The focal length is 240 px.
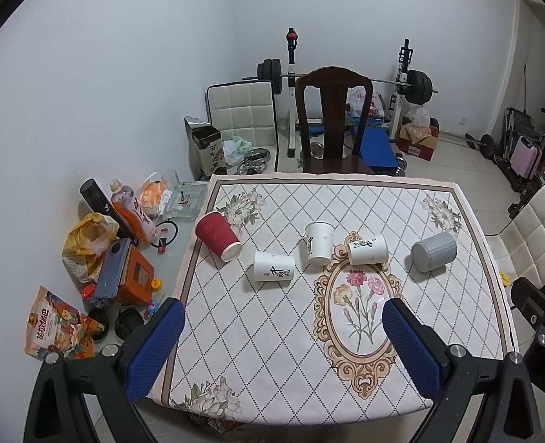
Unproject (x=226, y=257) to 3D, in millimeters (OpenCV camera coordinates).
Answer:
(-115, 90, 590)

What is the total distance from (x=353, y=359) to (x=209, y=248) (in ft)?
1.42

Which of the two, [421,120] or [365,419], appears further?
[421,120]

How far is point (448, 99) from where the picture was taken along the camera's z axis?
1.91 meters

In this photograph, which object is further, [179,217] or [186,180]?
[186,180]

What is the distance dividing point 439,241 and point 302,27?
6.856 ft

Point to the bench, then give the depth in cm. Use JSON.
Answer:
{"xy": [280, 374], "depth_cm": 42.2}

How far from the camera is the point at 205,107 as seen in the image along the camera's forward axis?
1333mm

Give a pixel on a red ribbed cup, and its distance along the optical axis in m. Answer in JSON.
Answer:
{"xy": [217, 235], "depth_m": 0.584}

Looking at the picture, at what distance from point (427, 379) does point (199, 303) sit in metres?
0.55

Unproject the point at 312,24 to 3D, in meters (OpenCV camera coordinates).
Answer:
(0.325, -1.740, 1.576)

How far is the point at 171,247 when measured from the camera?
26.05 inches

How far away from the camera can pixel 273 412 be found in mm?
368

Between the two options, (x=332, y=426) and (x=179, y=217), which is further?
(x=179, y=217)

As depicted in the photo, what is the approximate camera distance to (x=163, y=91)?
85.6 centimetres

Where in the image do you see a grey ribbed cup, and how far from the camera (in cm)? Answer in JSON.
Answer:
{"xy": [434, 251], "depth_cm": 48.1}

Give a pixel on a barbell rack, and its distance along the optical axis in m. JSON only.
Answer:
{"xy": [292, 61], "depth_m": 1.710}

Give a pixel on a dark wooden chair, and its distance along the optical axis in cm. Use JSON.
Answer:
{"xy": [333, 116], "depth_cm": 121.7}

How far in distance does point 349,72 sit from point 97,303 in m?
1.45

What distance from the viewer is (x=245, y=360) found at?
44.8 centimetres

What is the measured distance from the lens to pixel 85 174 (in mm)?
518

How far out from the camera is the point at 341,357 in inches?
16.97
